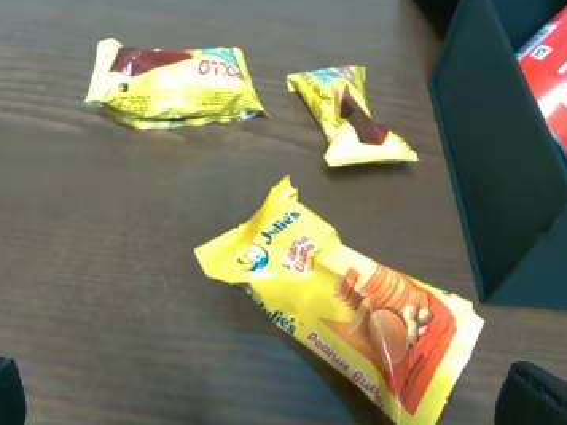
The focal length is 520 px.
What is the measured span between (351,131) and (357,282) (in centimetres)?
10.2

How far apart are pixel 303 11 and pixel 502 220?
0.25 meters

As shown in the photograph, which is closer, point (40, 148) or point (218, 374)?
point (218, 374)

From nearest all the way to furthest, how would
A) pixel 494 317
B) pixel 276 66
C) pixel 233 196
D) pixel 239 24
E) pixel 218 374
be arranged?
pixel 218 374
pixel 494 317
pixel 233 196
pixel 276 66
pixel 239 24

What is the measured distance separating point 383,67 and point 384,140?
117 mm

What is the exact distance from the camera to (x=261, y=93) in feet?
1.14

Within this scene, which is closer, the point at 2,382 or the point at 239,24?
the point at 2,382

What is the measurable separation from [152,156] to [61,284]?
9.3 centimetres

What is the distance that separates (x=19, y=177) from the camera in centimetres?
27.6

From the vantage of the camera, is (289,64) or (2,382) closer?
(2,382)

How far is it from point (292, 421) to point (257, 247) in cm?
7.4

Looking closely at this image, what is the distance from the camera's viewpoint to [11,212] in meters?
0.26

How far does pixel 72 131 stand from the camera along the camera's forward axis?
0.995 feet

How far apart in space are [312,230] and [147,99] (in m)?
0.13

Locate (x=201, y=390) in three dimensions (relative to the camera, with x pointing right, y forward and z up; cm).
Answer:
(-3.4, 21.5, -7.4)

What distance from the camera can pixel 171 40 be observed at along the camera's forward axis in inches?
14.74

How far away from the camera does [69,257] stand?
24.8 centimetres

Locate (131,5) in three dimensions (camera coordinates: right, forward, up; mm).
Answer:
(-121, 401, 164)

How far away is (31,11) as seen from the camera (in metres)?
0.38

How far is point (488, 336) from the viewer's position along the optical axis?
248 millimetres

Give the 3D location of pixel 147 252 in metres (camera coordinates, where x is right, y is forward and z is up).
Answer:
(-0.068, 0.256, -0.020)

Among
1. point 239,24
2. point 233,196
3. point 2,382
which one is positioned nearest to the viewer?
point 2,382

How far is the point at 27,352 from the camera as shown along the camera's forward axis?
0.709 ft
